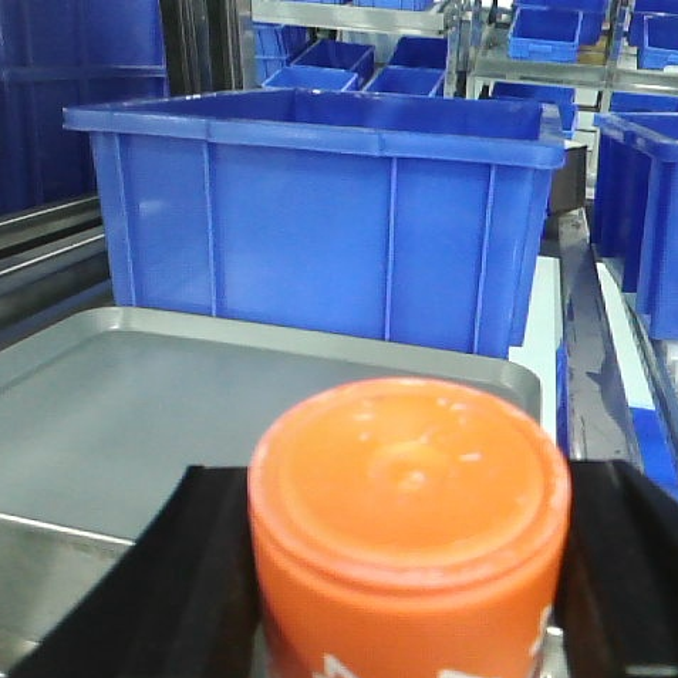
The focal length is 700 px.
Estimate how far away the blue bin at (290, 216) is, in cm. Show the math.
Actual size ≈ 33.6 cm
Opposite edges: (101, 205), (540, 231)
Size in the image = √((540 - 101)² + (231 - 205)²) = 440 px
Distance from the camera = focal length · actual size / size in the image = 700 · 33.6 / 440 = 53.5 cm
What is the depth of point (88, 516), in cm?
35.1
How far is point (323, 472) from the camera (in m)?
0.103
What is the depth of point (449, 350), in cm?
52.4
